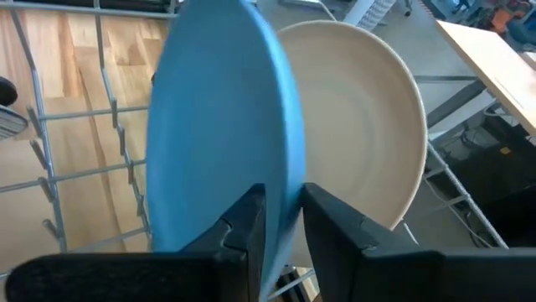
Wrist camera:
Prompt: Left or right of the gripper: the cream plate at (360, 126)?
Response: For the cream plate at (360, 126), it's right.

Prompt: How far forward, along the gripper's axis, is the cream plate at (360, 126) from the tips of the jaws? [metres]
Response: 0.098 m ahead.

